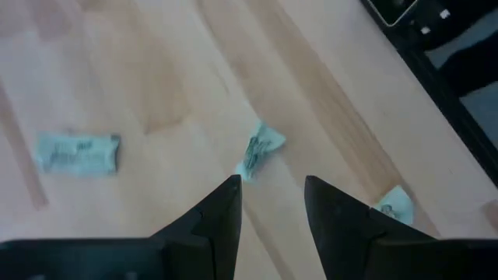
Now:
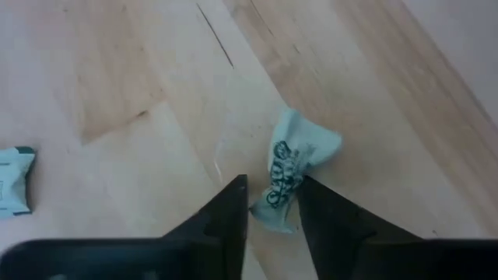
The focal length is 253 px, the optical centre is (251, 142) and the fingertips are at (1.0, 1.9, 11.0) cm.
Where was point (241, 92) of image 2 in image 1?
[234, 110]
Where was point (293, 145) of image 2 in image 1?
[260, 139]
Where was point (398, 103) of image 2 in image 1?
[318, 119]
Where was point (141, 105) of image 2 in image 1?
[178, 114]
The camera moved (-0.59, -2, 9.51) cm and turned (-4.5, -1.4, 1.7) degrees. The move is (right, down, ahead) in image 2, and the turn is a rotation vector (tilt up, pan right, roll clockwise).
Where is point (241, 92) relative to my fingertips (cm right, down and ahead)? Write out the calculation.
Match in image 1: (234, 110)
Lens distortion: small
Corrected for the turn = (234, 110) rotated by (4.5, 1.4, -1.7) degrees = (239, 90)
Parallax in x = 239 - 241 = -2 px, too small to triangulate
Depth by eye ≈ 11.6 cm
Right of the camera = (x - centre x) · depth / focal length = (241 - 251) · 11.6 / 253 = -0.5 cm
Down from the camera = (y - centre y) · depth / focal length = (92 - 142) · 11.6 / 253 = -2.3 cm
From the fingertips = (right, down, depth) - fingertips = (-0.5, -2.3, 11.6) - (1.0, 1.9, 11.0) = (-1.5, -4.2, 0.6) cm
Would the fingertips close on that exact spot? no
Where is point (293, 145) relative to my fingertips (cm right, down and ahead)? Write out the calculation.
Match in image 1: (260, 139)
Lens distortion: small
Corrected for the turn = (260, 139) rotated by (4.5, 1.4, -1.7) degrees = (266, 119)
Parallax in x = 266 - 293 = -27 px
Pixels from centre = 266 - 251 = 15 px
Depth = (focal length · move right - pixels from centre · move ahead) / parallax = (253 · (-0.59) - 15 · 9.51) / (-27) = (-149.27 - 142.65) / (-27) = -291.92 / (-27) = 10.8 cm
Right of the camera = (x - centre x) · depth / focal length = (293 - 251) · 10.8 / 253 = 1.8 cm
Down from the camera = (y - centre y) · depth / focal length = (145 - 142) · 10.8 / 253 = 0.1 cm
From the fingertips = (right, down, depth) - fingertips = (1.8, 0.1, 10.8) - (1.0, 1.9, 11.0) = (0.8, -1.8, -0.2) cm
Would the fingertips close on that exact spot? maybe
